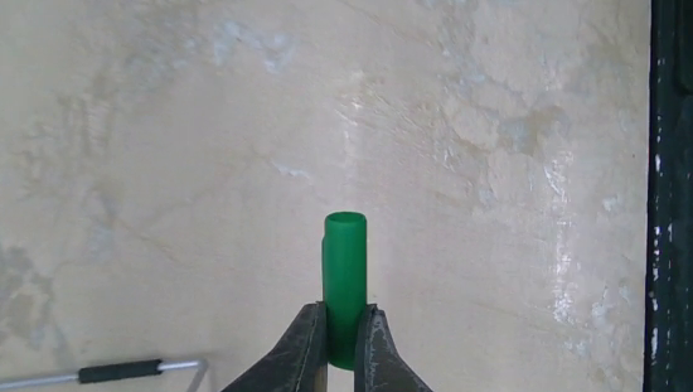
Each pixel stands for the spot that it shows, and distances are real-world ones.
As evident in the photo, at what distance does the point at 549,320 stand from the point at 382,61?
0.658ft

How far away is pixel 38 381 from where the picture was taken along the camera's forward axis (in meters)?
0.348

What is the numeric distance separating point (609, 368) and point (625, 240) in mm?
82

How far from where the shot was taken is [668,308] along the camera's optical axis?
32.1 centimetres

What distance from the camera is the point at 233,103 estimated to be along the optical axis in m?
0.370

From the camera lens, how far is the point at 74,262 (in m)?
0.362

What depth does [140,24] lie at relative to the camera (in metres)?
0.385

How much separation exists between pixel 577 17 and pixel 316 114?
0.185 meters

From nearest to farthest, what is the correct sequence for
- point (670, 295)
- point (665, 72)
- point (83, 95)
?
point (670, 295)
point (665, 72)
point (83, 95)

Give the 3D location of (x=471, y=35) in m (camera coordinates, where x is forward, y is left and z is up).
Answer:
(0.363, -0.084, 0.106)

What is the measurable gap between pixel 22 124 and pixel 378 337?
0.357 meters

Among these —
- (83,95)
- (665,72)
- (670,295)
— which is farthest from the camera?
(83,95)

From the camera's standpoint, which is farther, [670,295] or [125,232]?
[125,232]

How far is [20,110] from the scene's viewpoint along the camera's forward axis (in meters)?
0.383

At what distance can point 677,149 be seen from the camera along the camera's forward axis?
33.6 centimetres

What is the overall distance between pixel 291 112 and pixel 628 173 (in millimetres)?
222

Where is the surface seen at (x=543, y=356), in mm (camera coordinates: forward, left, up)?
(327, -124, -100)

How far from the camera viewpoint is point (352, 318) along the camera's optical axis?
13.9cm

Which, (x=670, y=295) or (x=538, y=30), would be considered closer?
(x=670, y=295)

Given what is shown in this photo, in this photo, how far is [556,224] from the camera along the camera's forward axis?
0.339 meters

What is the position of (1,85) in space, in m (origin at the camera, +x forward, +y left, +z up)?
(0.387, 0.236, 0.076)

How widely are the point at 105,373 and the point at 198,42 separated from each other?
0.741ft

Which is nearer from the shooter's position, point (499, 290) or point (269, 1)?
point (499, 290)
